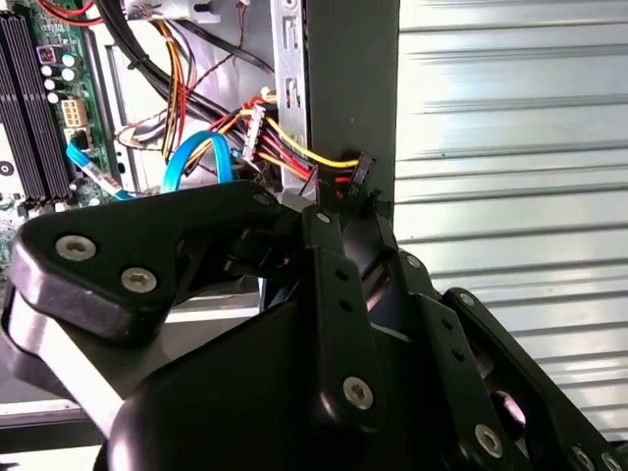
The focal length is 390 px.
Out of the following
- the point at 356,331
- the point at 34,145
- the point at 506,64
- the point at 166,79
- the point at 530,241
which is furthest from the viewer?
the point at 530,241

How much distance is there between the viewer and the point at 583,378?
0.447 metres

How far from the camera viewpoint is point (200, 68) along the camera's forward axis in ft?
0.981

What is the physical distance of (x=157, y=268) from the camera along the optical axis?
0.074 meters

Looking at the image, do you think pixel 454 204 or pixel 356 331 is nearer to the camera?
pixel 356 331

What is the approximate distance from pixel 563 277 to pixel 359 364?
0.411 m

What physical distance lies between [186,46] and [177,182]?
157 mm

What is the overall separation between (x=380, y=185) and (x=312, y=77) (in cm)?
5.3

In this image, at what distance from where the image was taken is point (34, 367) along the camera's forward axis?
0.076 meters

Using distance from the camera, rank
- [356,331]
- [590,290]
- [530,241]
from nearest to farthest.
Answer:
[356,331], [530,241], [590,290]

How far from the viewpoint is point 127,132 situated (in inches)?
11.82

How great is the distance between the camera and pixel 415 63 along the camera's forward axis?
315mm

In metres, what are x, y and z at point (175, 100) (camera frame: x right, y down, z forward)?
(-0.085, -0.083, 0.241)

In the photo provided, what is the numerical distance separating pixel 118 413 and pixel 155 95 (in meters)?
0.295

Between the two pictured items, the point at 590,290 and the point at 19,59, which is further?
the point at 590,290

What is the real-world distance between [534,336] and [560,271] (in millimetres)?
79

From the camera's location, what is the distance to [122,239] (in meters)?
0.076

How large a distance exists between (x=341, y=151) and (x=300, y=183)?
0.022 m

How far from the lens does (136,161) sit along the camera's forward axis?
0.317m

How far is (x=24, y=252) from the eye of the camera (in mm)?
65

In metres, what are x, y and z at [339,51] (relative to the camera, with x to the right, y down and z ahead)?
(0.010, -0.071, 0.150)

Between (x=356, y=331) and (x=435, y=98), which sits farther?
(x=435, y=98)

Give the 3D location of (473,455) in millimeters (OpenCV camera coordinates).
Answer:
(27, 37, 64)
